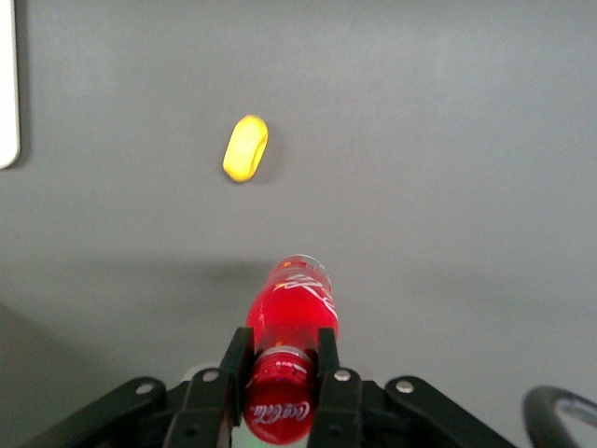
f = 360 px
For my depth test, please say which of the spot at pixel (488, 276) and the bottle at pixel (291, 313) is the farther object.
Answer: the spot at pixel (488, 276)
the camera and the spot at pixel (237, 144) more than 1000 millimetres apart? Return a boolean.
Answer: false
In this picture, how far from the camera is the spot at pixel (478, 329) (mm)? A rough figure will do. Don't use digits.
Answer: five hundred forty-five millimetres
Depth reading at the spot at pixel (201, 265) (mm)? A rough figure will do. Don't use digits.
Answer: five hundred thirteen millimetres
